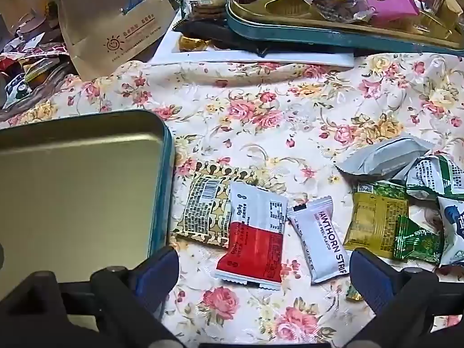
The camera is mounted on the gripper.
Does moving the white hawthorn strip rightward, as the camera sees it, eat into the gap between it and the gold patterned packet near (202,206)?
no
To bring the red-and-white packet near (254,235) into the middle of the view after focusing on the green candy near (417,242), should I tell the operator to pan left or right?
left
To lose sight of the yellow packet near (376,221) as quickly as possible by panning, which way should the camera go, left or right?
left
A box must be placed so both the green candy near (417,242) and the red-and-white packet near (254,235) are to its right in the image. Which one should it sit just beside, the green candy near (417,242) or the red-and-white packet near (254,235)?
the red-and-white packet
